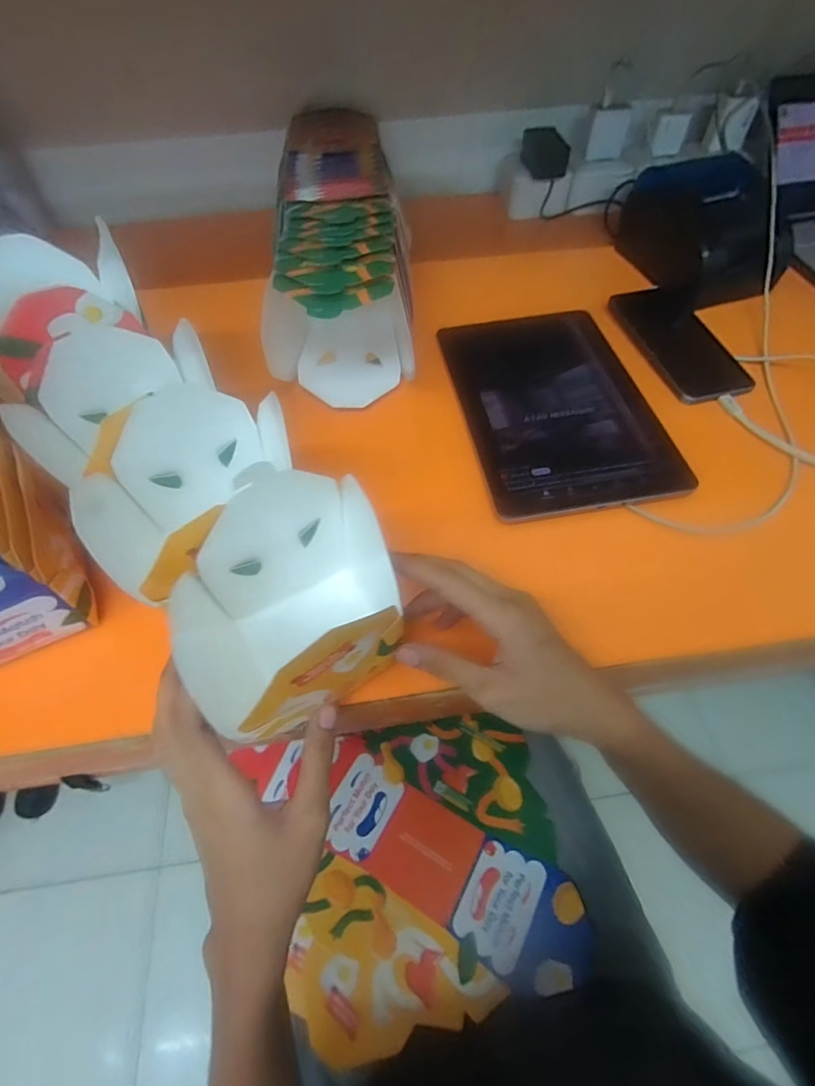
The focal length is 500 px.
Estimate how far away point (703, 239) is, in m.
0.498
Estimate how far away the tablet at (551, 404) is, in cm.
46.3
